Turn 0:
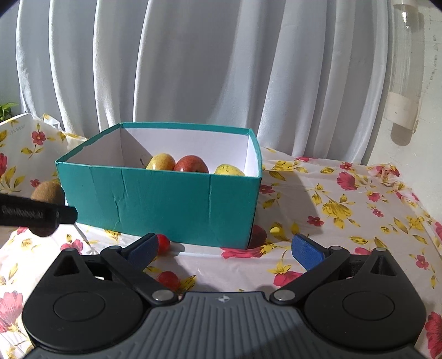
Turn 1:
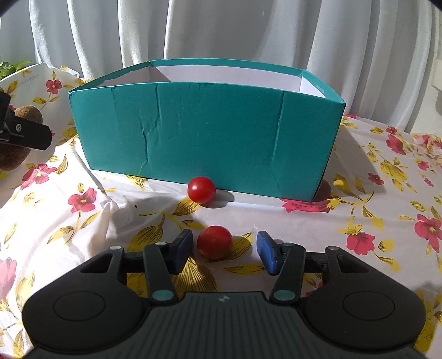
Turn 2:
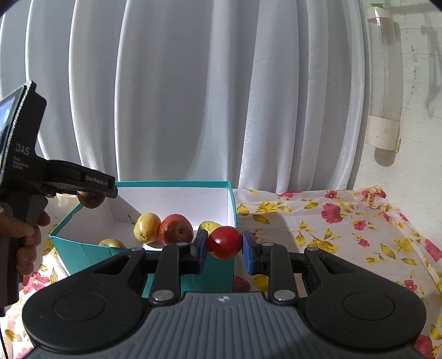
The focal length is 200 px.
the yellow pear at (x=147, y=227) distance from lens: 37.2cm.
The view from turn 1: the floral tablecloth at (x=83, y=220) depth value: 17.3cm.
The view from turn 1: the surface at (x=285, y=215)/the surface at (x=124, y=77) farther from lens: The surface at (x=124, y=77).
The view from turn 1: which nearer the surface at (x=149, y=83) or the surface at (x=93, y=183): The surface at (x=149, y=83).
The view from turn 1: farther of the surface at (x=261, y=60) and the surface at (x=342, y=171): The surface at (x=261, y=60).
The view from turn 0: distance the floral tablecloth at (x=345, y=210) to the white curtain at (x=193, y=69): 47.8cm.
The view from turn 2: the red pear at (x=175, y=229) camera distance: 36.1cm.
